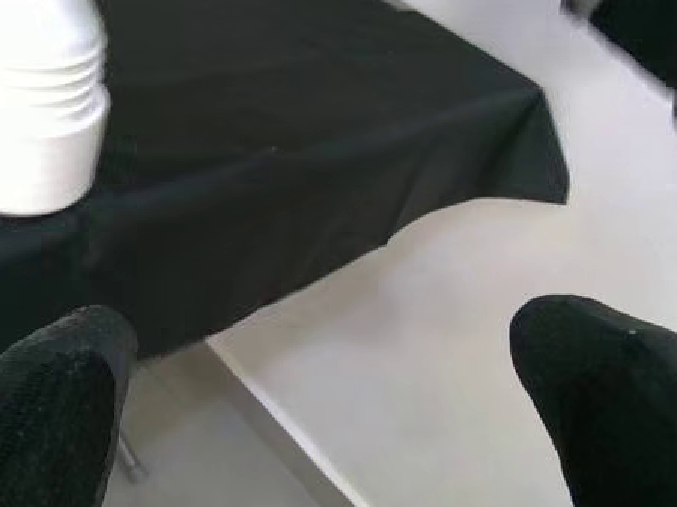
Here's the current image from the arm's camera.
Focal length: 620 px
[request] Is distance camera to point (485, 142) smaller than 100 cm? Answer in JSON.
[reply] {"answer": true}
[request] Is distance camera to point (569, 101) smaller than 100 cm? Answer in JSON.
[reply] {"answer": true}
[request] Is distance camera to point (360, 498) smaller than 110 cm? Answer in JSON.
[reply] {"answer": true}
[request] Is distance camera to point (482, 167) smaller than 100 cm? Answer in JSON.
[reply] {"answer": true}
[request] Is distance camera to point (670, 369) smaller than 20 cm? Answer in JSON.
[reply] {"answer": true}
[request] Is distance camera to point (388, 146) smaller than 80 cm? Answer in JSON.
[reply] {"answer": true}
